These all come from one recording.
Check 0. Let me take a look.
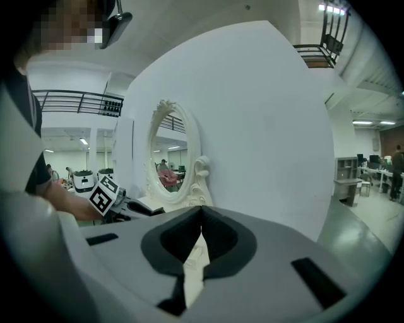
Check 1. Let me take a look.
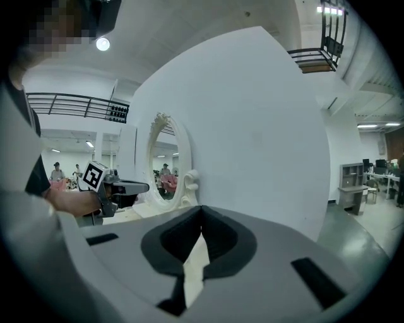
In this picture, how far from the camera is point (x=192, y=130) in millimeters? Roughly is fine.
About 508 mm from the camera.
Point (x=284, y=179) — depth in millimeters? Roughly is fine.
Roughly 245 mm from the viewpoint.
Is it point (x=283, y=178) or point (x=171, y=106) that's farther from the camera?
It's point (x=171, y=106).
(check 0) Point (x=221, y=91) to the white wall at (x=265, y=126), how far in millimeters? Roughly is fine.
The distance is about 272 mm.
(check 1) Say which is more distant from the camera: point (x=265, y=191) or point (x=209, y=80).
Point (x=209, y=80) is further.
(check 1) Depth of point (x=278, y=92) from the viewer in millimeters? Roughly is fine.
Point (x=278, y=92) sits about 247 mm away.
